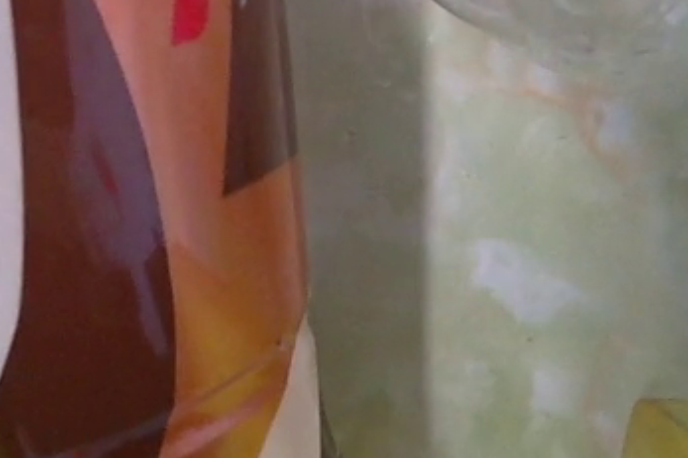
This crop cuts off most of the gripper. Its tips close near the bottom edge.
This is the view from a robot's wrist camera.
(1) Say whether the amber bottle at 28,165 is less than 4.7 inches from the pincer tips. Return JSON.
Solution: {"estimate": true}
